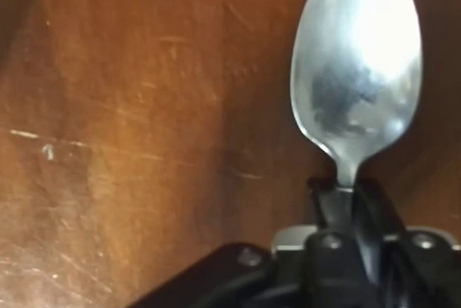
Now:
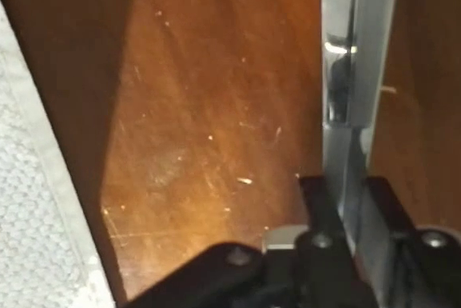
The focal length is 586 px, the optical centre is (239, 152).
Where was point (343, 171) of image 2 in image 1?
moved
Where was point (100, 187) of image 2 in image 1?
out of view
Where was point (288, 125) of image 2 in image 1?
out of view
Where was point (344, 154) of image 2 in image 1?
moved
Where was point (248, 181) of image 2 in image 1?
out of view
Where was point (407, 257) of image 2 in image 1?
on the gripper
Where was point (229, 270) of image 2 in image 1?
on the gripper
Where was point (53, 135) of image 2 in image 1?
out of view
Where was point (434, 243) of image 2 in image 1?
on the gripper
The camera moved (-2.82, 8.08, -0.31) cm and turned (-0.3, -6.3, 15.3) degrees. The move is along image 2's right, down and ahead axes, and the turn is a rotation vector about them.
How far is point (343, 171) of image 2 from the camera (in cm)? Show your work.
Same point in image 1: it moved, so can't triangulate
Depth by eye: about 16.0 cm
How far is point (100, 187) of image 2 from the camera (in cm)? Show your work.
Same point in image 1: out of view, so can't triangulate
Depth by eye: about 21.7 cm
